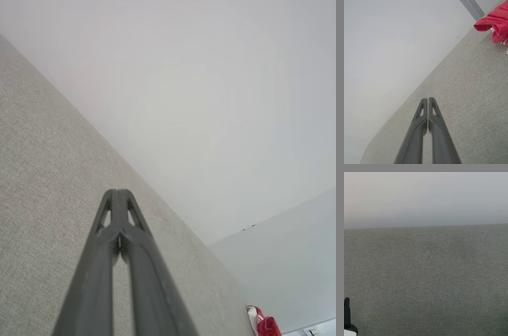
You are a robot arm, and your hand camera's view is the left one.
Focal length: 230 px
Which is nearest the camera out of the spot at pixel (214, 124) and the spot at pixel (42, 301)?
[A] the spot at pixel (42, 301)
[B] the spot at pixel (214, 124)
[A]
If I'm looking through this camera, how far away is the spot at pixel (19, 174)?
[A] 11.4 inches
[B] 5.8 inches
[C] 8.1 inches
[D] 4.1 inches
[C]
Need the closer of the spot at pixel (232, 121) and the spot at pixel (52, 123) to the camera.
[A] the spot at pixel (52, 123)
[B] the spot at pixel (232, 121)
[A]
